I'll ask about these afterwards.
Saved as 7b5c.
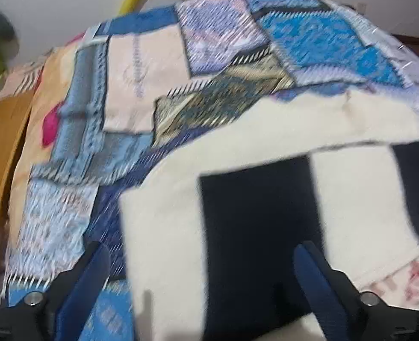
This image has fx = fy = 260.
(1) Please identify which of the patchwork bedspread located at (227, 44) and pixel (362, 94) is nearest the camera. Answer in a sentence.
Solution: That's pixel (362, 94).
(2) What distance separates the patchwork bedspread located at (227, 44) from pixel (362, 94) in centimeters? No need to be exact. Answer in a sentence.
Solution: It's about 31 centimetres.
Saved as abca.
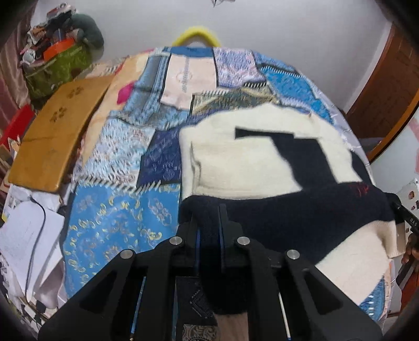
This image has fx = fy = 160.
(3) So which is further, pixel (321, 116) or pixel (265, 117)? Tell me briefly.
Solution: pixel (321, 116)
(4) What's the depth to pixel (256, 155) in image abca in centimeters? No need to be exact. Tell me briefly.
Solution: 20 centimetres from the camera.
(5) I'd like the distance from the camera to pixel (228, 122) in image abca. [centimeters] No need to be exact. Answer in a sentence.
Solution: I'd say 24 centimetres.
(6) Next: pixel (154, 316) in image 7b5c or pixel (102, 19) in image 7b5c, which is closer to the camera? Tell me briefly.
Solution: Pixel (154, 316) in image 7b5c.
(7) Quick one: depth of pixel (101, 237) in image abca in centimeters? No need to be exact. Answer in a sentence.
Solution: It's 17 centimetres away.
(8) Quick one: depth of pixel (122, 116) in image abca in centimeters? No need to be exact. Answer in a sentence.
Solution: The depth is 29 centimetres.
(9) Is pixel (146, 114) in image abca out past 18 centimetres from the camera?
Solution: yes
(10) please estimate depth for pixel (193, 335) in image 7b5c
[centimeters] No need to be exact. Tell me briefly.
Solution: Roughly 16 centimetres from the viewpoint.
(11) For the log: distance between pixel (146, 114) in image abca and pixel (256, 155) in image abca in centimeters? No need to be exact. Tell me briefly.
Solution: Best guess: 27 centimetres.
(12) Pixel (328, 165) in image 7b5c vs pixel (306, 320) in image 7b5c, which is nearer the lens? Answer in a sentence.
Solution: That would be pixel (306, 320) in image 7b5c.
